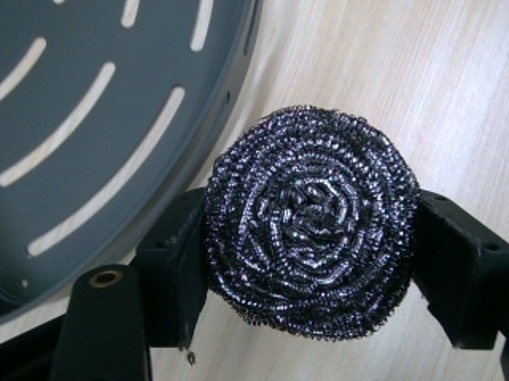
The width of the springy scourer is 52mm.
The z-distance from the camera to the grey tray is 184mm.
